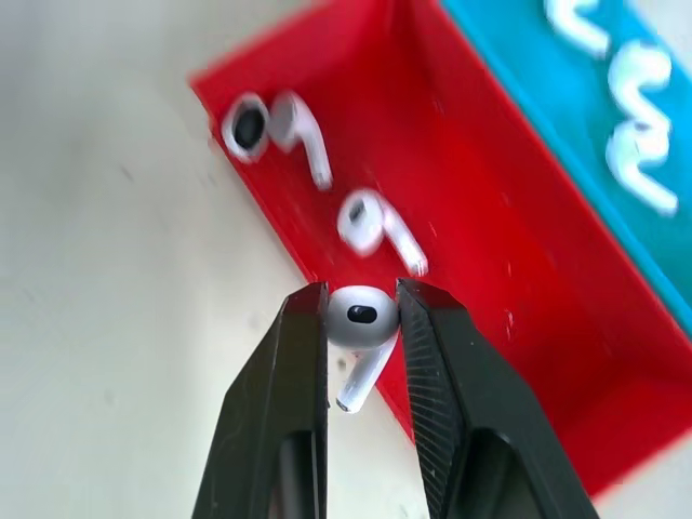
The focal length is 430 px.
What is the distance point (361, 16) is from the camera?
156 millimetres

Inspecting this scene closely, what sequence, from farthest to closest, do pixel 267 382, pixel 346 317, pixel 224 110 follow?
pixel 224 110, pixel 346 317, pixel 267 382

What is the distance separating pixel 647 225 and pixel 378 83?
11.8 centimetres

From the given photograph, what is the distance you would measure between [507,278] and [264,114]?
112 mm

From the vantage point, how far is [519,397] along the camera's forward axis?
63 millimetres

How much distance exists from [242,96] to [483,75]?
0.083 meters

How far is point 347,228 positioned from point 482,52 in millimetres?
75

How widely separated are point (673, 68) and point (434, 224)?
0.372ft

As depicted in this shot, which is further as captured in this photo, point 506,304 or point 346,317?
point 506,304

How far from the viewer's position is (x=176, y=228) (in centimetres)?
17.4

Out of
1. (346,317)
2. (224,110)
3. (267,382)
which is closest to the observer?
(267,382)

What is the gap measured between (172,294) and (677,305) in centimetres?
17.6

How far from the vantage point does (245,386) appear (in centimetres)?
6.9

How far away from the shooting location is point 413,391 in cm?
8.7

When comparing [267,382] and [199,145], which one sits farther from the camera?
[199,145]

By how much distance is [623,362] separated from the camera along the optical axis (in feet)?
0.519

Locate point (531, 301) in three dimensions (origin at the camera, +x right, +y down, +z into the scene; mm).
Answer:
(74, 16, 163)

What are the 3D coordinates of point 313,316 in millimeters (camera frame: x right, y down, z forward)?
(-5, 11, 80)

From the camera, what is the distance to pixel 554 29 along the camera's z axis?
0.566 feet

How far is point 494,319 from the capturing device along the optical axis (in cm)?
16.2

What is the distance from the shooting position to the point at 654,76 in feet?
0.545

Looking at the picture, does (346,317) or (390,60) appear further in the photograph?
(390,60)

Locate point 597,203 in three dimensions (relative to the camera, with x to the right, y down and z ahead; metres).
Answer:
(0.082, -0.018, 0.135)
